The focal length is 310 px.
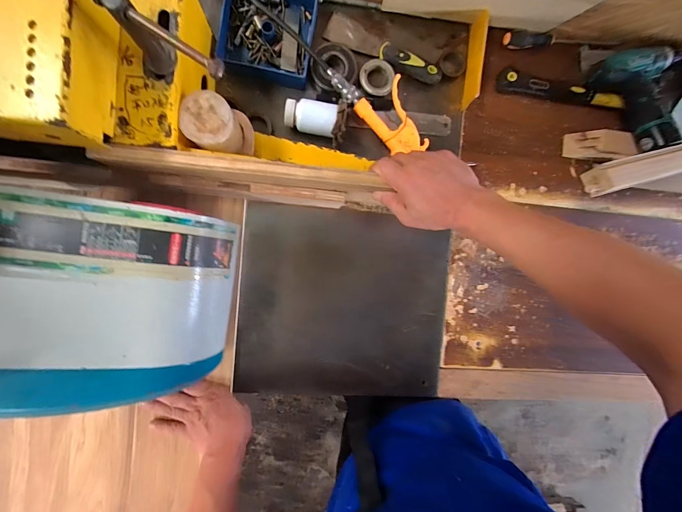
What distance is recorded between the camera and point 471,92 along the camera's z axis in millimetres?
531

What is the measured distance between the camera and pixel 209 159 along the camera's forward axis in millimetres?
375

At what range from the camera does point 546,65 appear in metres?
0.561

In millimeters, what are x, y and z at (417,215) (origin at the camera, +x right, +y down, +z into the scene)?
(96, -50, 391)

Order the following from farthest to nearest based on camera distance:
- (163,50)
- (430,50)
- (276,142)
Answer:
1. (430,50)
2. (276,142)
3. (163,50)

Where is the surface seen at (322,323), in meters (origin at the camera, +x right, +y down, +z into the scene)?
(-0.033, 0.120, 0.558)

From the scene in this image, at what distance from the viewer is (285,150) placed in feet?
1.552

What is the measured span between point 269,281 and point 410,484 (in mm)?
340

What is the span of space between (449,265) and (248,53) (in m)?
0.495

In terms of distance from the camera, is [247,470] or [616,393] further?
[247,470]

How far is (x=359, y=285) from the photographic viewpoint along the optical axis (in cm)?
57.2

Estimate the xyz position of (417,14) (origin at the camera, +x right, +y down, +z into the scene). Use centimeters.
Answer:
(13.1, -41.7, 53.7)

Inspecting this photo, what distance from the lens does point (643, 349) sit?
247 millimetres

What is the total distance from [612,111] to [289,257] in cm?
64.6

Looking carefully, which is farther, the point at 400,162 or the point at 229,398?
the point at 229,398

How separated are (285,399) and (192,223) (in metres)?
1.221

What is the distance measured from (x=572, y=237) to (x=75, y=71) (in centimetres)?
50.1

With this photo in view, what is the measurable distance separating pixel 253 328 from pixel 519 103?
625mm

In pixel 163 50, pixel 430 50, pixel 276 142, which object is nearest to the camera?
pixel 163 50

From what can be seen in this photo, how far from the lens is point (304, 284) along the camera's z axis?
554 millimetres

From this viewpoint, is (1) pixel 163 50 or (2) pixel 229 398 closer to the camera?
(1) pixel 163 50

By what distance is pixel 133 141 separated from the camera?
0.363 meters

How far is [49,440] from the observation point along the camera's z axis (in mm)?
485
